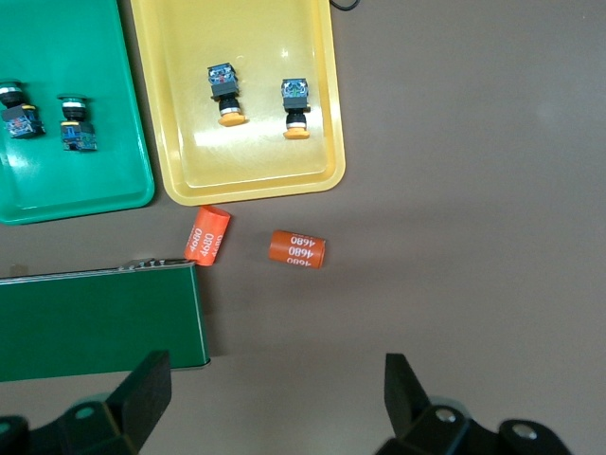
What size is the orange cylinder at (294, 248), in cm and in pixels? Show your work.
Real size ≈ 8.1 cm
Edge pixels: (270, 244), (324, 254)
Apparent size = √((324 − 270)² + (254 − 244)²) = 55 px
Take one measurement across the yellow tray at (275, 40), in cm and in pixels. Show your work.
Real size ≈ 26.5 cm
Edge pixels: (149, 104), (336, 85)
Apparent size = √((336 − 149)² + (104 − 85)²) = 188 px
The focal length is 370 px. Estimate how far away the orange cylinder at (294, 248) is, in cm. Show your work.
Depth = focal length × real size / apparent size = 370 × 8.1 / 55 = 54.5 cm
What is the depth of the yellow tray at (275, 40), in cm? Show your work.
Depth = focal length × real size / apparent size = 370 × 26.5 / 188 = 52.2 cm
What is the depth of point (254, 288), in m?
0.586
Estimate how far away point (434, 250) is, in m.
0.572
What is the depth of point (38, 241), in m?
0.574
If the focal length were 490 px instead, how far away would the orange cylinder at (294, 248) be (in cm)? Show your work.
Depth = focal length × real size / apparent size = 490 × 8.1 / 55 = 72.2 cm
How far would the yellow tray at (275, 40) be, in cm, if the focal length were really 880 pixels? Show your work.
Depth = focal length × real size / apparent size = 880 × 26.5 / 188 = 124.0 cm
